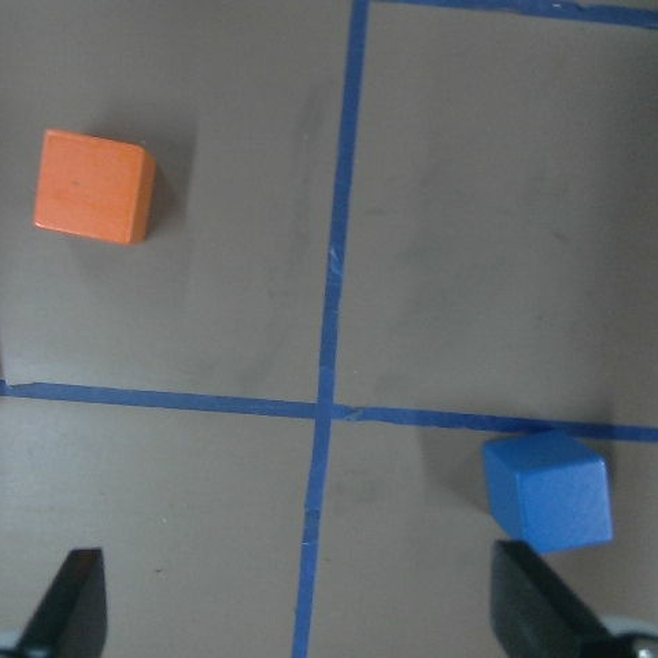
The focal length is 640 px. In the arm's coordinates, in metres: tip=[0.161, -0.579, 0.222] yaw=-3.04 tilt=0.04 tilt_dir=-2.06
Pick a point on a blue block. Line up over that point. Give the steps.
Blue block: pixel (547, 480)
Where the gripper would land: (260, 396)
Gap right in the picture ≈ 0.149 m
Gap up in the picture ≈ -0.040 m
Picture right, in the arm's axes = (cos(yaw), sin(yaw)) = (cos(-3.04), sin(-3.04)) = (-0.995, -0.101)
Picture up, in the arm's axes = (-sin(yaw), cos(yaw)) = (0.101, -0.995)
Move = gap right * picture right + gap up * picture up = 0.149 * (-0.995, -0.101) + (-0.040) * (0.101, -0.995) = (-0.152, 0.025) m
New position = tip + move = (0.161, -0.579) + (-0.152, 0.025) = (0.009, -0.554) m
Distance to move = sqrt((-0.152)^2 + 0.025^2) = 0.154 m
Lined up before moving (within 0.02 m)? 0.154 >= 0.02, so no
